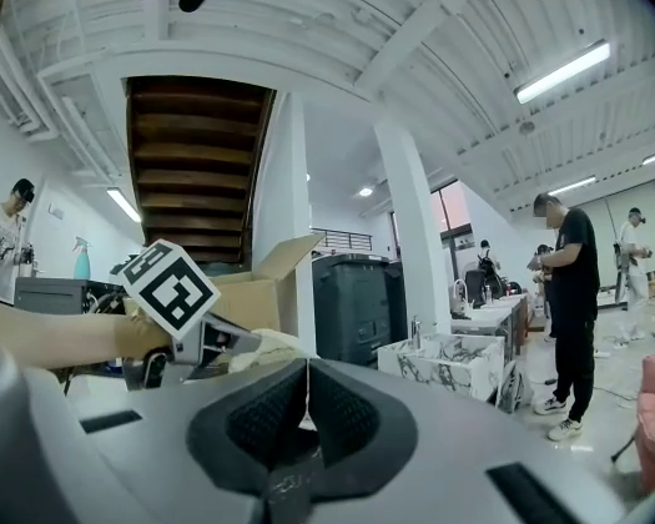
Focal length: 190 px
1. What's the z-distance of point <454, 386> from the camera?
51 cm.
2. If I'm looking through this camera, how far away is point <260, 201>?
212 cm.
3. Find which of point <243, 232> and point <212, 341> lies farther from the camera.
Point <243, 232>.
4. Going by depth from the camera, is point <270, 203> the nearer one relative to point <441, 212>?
Yes.
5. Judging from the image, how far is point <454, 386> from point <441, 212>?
684 cm.
